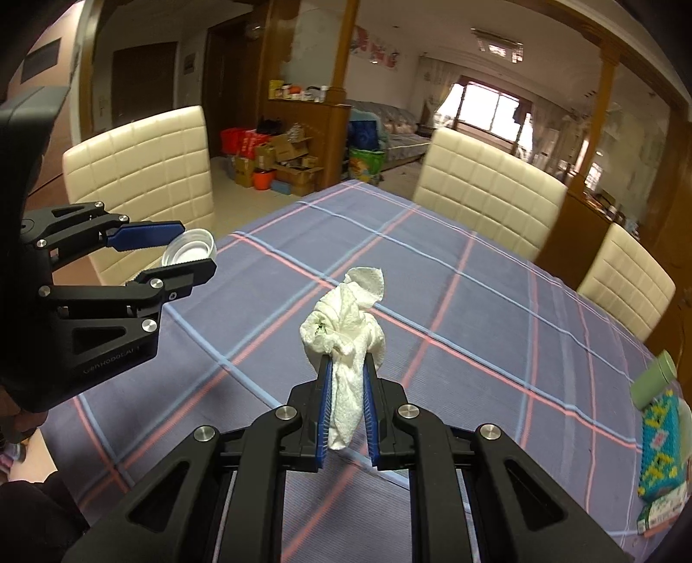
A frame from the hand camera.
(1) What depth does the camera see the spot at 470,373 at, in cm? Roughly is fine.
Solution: I'd estimate 27 cm.
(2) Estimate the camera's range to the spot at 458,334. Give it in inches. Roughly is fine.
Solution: It's about 12 in away.
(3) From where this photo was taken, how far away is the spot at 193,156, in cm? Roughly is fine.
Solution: About 53 cm.
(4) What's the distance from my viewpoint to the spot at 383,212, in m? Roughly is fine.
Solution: It's 0.53 m away.
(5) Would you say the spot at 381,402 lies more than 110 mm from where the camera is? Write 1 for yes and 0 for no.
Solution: 0
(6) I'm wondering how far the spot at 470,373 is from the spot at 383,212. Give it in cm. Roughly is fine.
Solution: Just about 37 cm.
